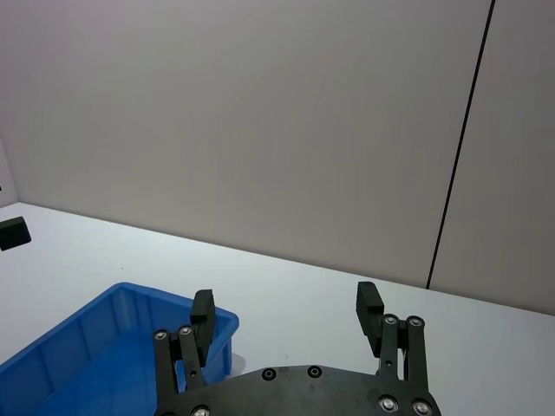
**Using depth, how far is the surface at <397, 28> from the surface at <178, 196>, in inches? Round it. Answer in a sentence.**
Measured in 3D, the distance from the surface at <397, 28> to the surface at <178, 196> is 19 in.

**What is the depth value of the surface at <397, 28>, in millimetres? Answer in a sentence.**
The depth of the surface at <397, 28> is 452 mm.

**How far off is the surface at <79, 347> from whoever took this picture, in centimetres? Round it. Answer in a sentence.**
Measured from the camera, the surface at <79, 347> is 39 cm away.

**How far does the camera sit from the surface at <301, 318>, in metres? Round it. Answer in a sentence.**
The camera sees the surface at <301, 318> at a depth of 0.49 m.

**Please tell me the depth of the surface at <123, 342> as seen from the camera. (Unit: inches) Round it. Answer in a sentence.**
The range from the camera to the surface at <123, 342> is 17 in.

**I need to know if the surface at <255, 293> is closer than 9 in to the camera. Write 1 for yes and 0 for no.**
0

